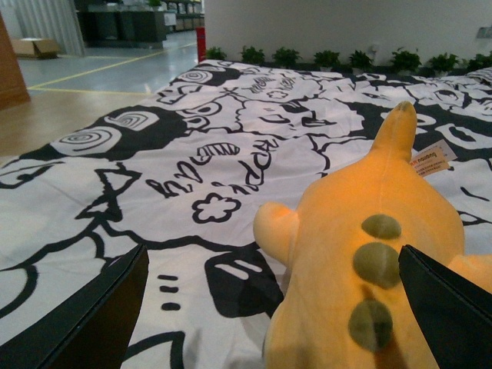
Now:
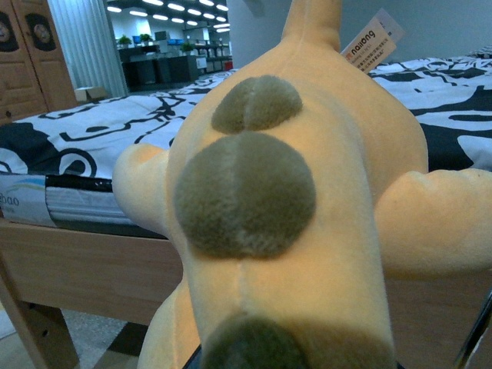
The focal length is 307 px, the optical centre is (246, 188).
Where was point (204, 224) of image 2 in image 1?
moved
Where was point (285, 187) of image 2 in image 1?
moved
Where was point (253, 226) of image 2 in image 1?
moved
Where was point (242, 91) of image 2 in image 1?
moved
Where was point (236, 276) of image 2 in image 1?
moved
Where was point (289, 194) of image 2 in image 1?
moved
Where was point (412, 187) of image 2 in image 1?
moved
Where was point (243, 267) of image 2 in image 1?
moved
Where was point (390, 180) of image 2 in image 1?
moved
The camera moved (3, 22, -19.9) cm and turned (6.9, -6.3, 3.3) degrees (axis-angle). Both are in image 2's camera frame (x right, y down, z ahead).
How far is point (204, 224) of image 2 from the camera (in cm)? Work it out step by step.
Match in image 1: it moved, so can't triangulate
Depth by eye: about 6.2 cm
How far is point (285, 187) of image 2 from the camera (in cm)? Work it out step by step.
Match in image 1: it moved, so can't triangulate
Depth by eye: about 6.3 cm
